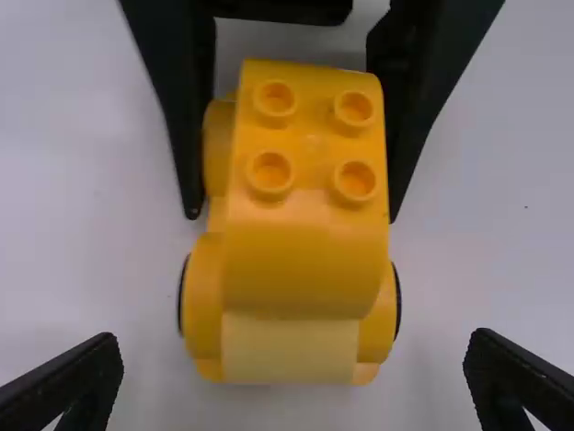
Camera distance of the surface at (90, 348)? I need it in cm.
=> Approximately 8.2 cm.
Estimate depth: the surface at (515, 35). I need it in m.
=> Maybe 0.167 m.
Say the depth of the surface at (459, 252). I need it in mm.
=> I'd say 130 mm.
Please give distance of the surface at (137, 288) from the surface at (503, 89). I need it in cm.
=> They're about 17.0 cm apart.
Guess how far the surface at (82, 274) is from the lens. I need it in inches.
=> Roughly 4.8 in from the viewpoint.
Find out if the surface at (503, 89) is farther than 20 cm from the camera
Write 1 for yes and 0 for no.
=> 0
